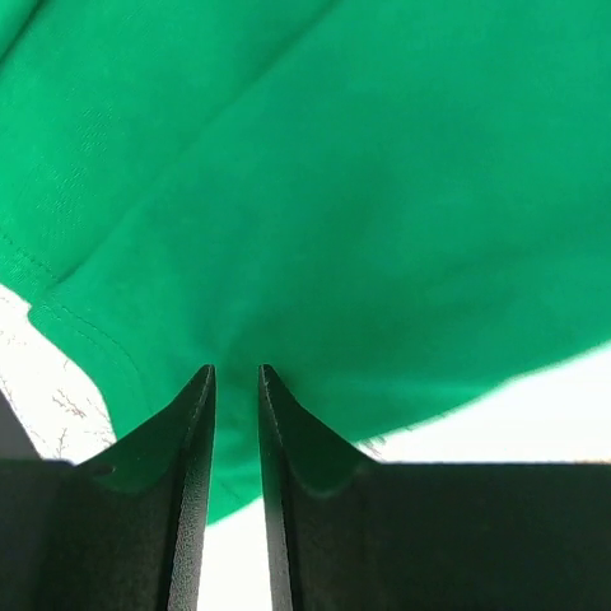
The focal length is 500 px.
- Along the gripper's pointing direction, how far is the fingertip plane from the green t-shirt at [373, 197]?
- 2.0 centimeters
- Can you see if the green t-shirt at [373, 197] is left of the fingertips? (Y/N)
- N
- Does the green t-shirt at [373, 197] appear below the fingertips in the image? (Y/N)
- N
